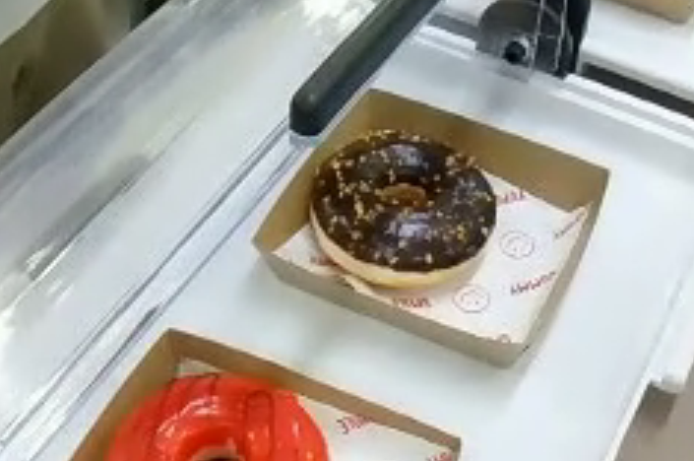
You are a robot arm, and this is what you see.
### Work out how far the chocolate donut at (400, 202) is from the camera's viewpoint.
524 mm.

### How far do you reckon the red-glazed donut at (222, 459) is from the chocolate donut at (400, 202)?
161 mm.

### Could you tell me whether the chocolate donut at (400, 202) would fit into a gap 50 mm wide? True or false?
False.

